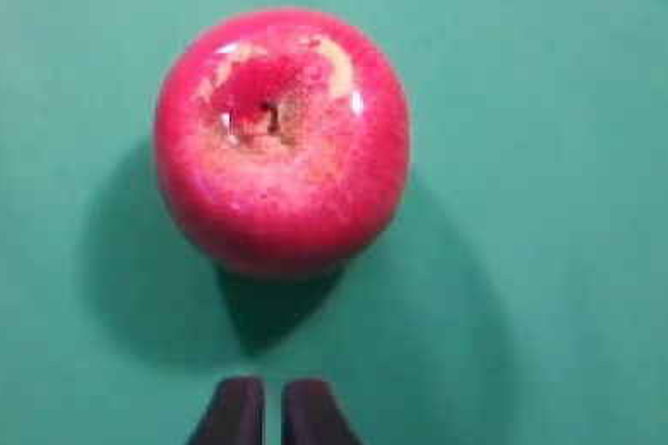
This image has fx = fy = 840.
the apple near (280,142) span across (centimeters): 6.9
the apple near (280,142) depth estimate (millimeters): 229
